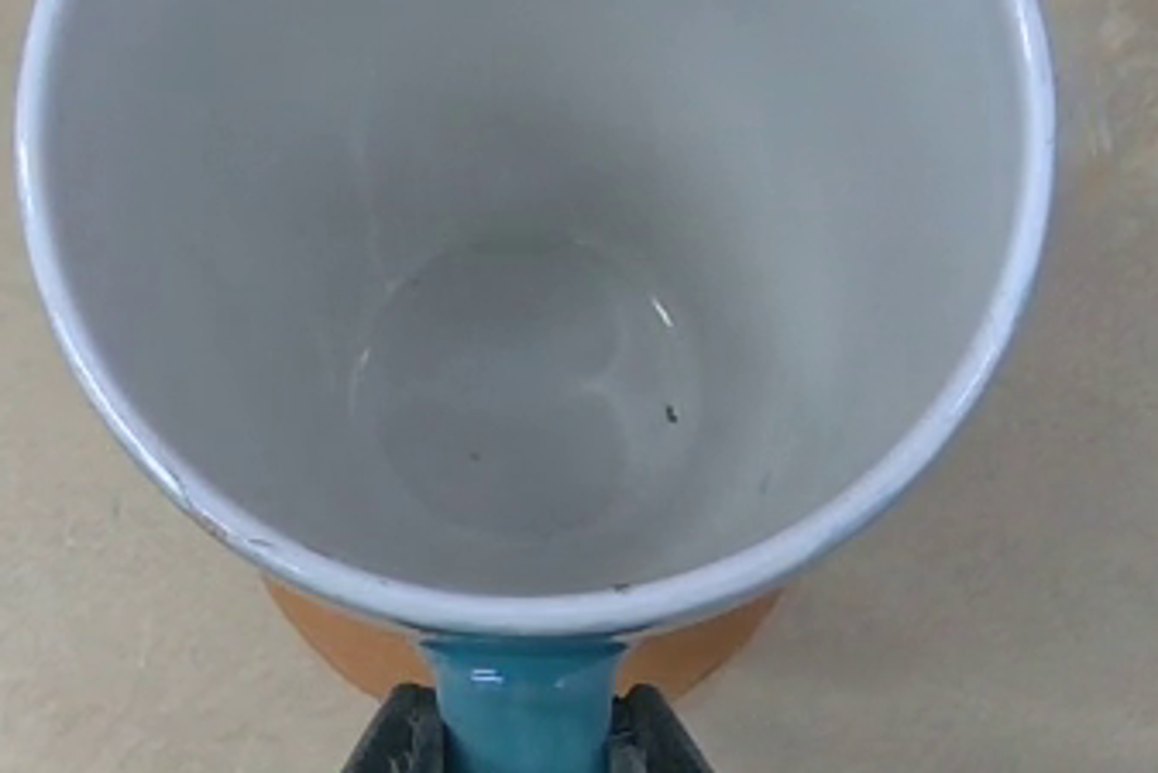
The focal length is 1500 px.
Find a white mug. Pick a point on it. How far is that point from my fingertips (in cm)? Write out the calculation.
Where the fingertips would meet: pixel (530, 717), depth ≈ 15.0 cm
White mug: pixel (534, 128), depth ≈ 16.6 cm
Ahead = object depth - fingertip depth = 16.6 - 15.0 = 1.6 cm
Right of the fingertips ≈ 0.0 cm
Down from the fingertips ≈ -6.4 cm
Straight-line distance = √(ahead² + right² + down²) = √(1.6² + 0.0² + (-6.4)²) = 6.6 cm
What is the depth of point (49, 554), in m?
0.231
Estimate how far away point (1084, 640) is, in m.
0.233
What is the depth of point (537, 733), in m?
0.124
